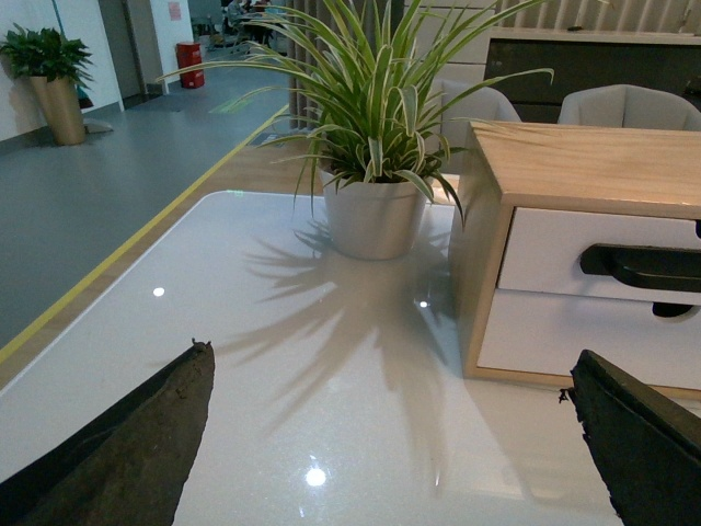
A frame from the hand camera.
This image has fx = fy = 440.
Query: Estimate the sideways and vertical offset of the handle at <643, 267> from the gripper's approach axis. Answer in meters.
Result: You'd move 0.225 meters to the right and 0.102 meters down.
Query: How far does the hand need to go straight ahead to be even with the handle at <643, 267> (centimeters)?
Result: That'd be 22.1 centimeters.
